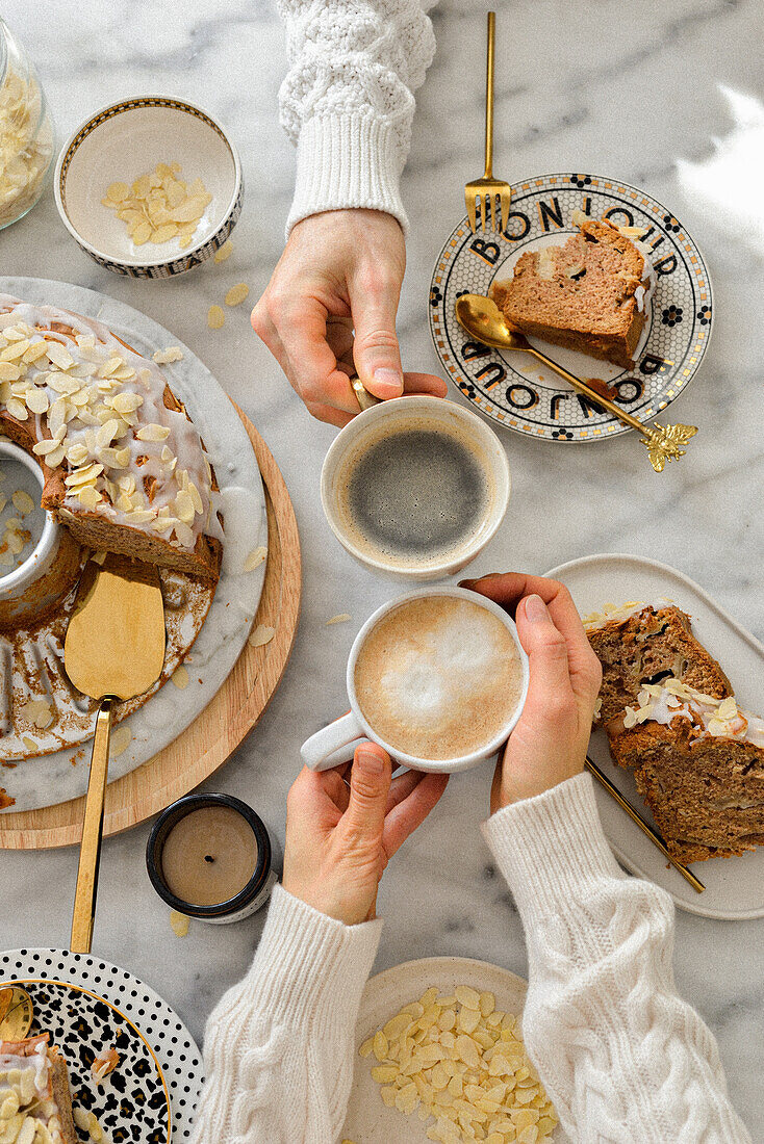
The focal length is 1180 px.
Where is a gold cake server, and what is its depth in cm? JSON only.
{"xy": [109, 676], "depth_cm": 66.7}
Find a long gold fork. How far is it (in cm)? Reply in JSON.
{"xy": [487, 181], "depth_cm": 71.6}
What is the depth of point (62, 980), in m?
0.68
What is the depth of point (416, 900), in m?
0.71
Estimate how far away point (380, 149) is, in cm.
67.7
